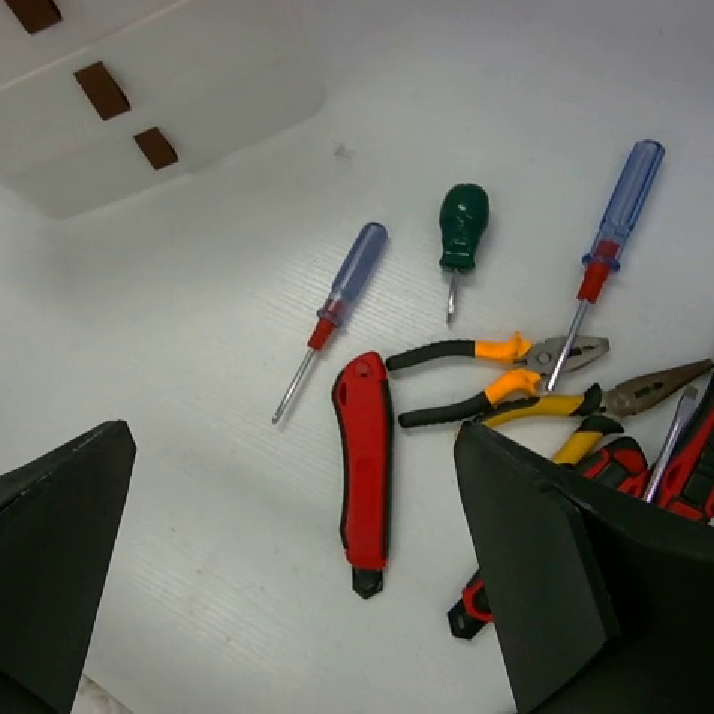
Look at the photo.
How far does the green-handled screwdriver at 466,208 lie from the point of view of this shot? Reply in plain English.
395 mm from the camera.
I'd like to know the width of the red-and-black handle at 359,395. Reply in plain English.
Around 30 mm across.
How far does the red-and-black handle at 359,395 extend at its longest? Reply in plain English.
My estimate is 155 mm.
Find the distance between the red-and-black handle at 359,395 and the green-handled screwdriver at 466,208. Reply in plain English.
Just about 144 mm.
Give me the range from the camera to the red-and-black handle at 359,395. Reply in plain English.
396 mm.
